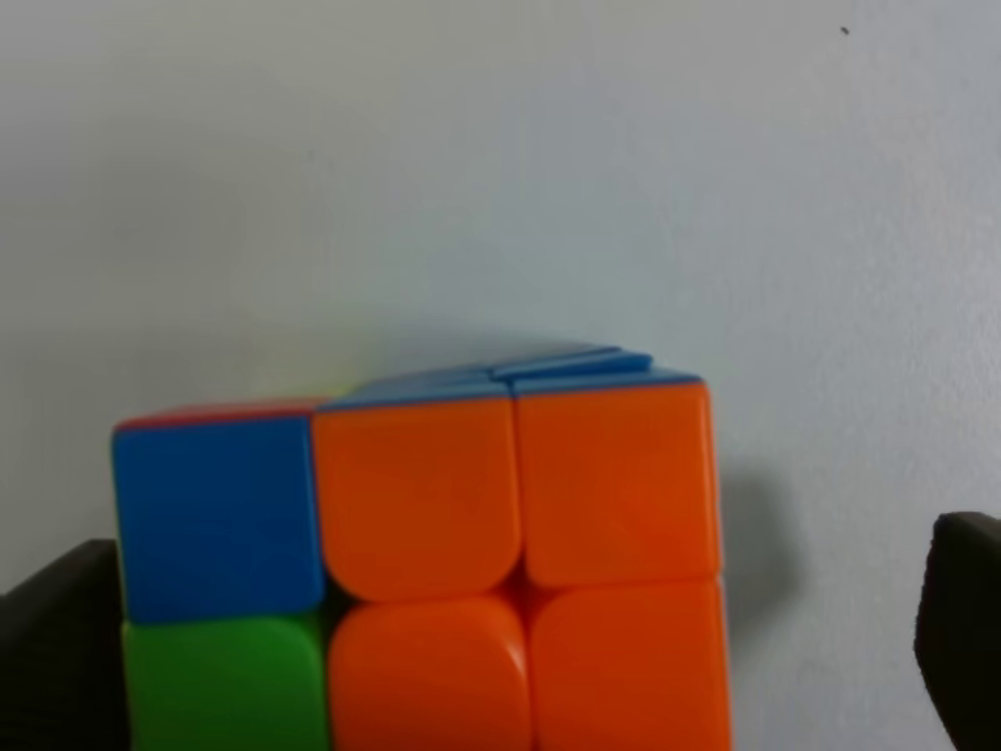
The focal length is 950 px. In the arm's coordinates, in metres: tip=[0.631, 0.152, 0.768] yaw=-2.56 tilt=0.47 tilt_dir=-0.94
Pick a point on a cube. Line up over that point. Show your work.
Cube: at (516, 534)
Going straight down, the gripper lands at: (534, 599)
Offset right in the image ≈ -0.001 m
Offset up in the image ≈ 0.011 m
Image right, in the arm's axes = (cos(yaw), sin(yaw)) = (cos(-2.56), sin(-2.56)) = (-0.836, -0.549)
Image up, in the arm's axes = (-sin(yaw), cos(yaw)) = (0.549, -0.836)
Move = offset right × image right + offset up × image up = -0.001 × (-0.836, -0.549) + 0.011 × (0.549, -0.836) = (0.007, -0.009) m
New position = tip + move = (0.631, 0.152) + (0.007, -0.009) = (0.638, 0.143) m
Length of the move = √(0.007² + (-0.009)²) = 0.011 m
Lined up already (within 0.02 m)? 0.011 < 0.02, so yes
